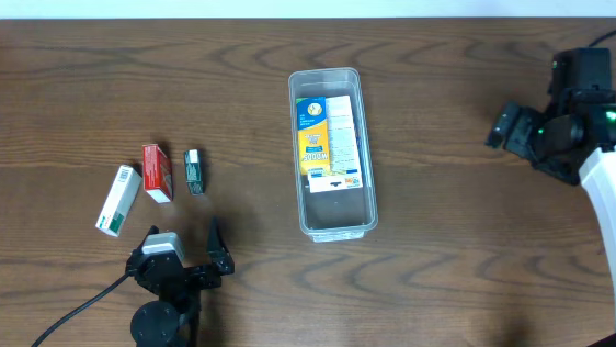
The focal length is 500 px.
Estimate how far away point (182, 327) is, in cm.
61.5
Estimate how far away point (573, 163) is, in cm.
53.2
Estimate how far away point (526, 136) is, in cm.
68.5
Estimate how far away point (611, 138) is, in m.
0.492
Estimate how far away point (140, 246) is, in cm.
72.7
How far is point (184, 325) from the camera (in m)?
0.624
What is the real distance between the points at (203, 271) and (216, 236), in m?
0.057
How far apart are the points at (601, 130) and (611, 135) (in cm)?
1.0
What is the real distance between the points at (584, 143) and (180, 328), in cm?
49.9
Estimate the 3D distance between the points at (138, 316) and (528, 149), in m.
0.548
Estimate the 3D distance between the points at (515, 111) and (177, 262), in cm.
52.4
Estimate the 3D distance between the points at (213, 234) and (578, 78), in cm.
51.1
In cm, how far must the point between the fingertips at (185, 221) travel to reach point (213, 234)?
6.8
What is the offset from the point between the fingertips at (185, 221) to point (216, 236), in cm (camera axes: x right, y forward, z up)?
5.7, -4.5, -2.0
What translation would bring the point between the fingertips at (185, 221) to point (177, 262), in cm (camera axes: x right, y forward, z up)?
0.3, -5.7, -5.6
